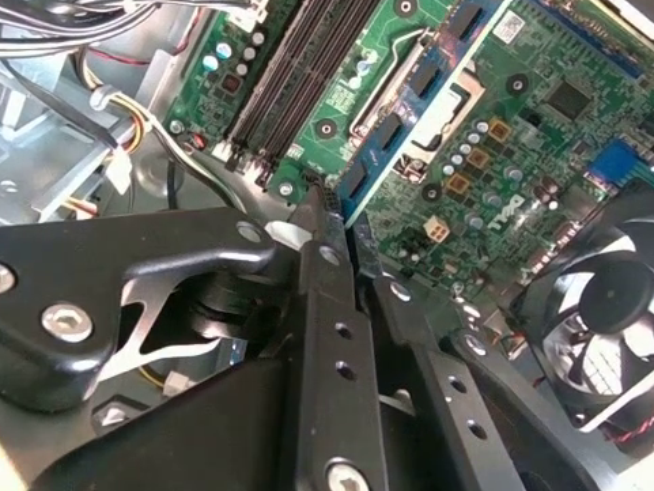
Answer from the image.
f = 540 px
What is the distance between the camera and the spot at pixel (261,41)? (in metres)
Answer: 0.274
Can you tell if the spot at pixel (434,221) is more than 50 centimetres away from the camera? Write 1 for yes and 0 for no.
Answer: 0
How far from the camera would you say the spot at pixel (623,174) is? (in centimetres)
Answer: 31.4
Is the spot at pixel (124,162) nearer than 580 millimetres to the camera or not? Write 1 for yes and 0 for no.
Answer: 1
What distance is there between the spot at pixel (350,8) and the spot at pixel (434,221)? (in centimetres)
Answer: 13.0
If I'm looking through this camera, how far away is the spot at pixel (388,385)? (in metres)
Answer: 0.106
